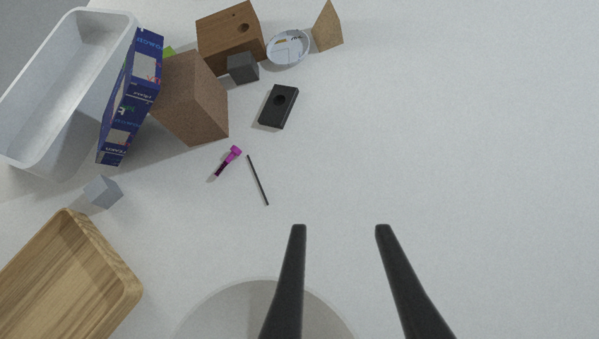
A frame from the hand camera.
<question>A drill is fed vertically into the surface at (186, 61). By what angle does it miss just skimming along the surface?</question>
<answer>90 degrees.</answer>
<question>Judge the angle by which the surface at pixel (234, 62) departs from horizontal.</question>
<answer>0 degrees.</answer>
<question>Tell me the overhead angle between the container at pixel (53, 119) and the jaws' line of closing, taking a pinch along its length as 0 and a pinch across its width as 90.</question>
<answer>69 degrees.</answer>
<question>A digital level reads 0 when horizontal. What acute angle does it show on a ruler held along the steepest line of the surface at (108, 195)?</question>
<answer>90 degrees.</answer>
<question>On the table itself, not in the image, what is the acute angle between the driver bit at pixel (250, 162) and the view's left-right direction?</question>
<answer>66 degrees.</answer>
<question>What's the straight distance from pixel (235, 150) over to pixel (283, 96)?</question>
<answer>4 inches.</answer>
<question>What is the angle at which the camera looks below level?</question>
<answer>62 degrees.</answer>
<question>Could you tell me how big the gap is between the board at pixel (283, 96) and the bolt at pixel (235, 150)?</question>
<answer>2 inches.</answer>
